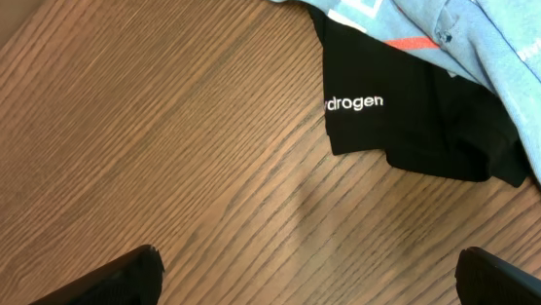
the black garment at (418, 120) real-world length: 14.9 cm.
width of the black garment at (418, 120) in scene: 7.0 cm.
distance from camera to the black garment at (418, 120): 21.4 cm.
